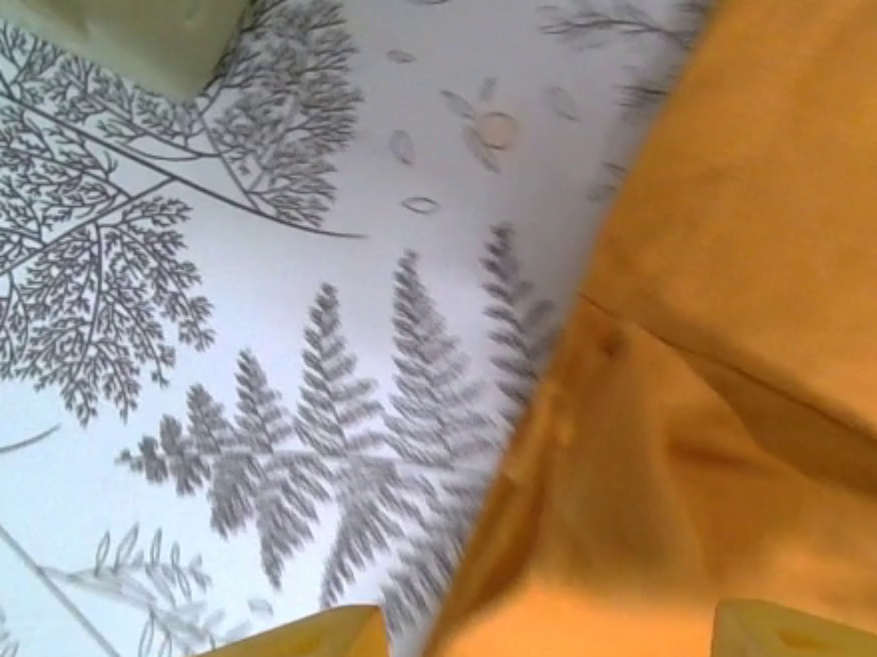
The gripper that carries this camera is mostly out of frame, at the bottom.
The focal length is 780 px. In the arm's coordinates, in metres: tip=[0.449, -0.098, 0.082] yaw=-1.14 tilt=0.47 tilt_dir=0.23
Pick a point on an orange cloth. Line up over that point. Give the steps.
Orange cloth: pixel (856, 390)
Going straight down, the gripper lands at: (517, 526)
Offset right in the image ≈ 0.072 m
Offset up in the image ≈ 0.027 m
Image right, in the arm's axes = (cos(yaw), sin(yaw)) = (cos(-1.14), sin(-1.14)) = (0.418, -0.909)
Image up, in the arm's axes = (-sin(yaw), cos(yaw)) = (0.909, 0.418)
Move = offset right × image right + offset up × image up = 0.072 × (0.418, -0.909) + 0.027 × (0.909, 0.418) = (0.055, -0.054) m
Goal = tip + move = (0.449, -0.098) + (0.055, -0.054) = (0.504, -0.152) m
Distance to move = √(0.055² + (-0.054)²) = 0.077 m
Lined up to begin with (within 0.02 m)? 0.077 ≥ 0.02, so no
